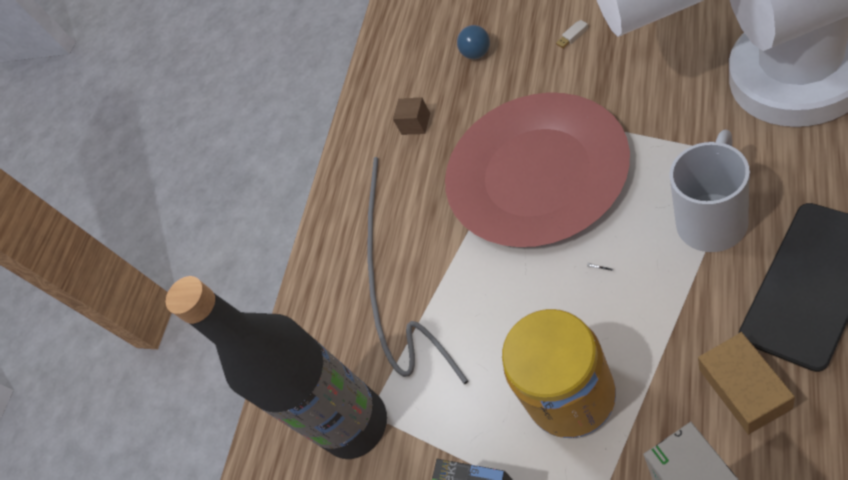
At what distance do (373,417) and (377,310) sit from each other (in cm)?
13.5

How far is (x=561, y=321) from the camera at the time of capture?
25.59 inches

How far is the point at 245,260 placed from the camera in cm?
215.9

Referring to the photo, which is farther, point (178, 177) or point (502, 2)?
point (178, 177)

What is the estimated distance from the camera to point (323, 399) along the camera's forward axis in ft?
2.192

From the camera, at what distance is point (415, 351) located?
31.90 inches

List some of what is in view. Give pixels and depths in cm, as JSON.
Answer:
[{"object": "jar", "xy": [559, 373], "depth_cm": 62.7}]

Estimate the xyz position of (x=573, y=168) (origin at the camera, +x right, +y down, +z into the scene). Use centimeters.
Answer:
(16.7, -8.0, 85.5)

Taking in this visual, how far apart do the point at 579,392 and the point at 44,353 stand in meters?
2.038

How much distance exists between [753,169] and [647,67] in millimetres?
187

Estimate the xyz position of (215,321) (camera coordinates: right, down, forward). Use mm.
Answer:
(-154, 60, 565)

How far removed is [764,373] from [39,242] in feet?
5.242

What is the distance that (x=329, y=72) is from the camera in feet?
8.010

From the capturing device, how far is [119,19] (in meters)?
3.018

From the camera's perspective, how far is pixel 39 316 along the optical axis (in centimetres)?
232.4

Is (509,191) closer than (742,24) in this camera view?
No

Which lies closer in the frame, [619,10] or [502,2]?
[619,10]

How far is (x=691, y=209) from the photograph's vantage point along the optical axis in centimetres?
70.3
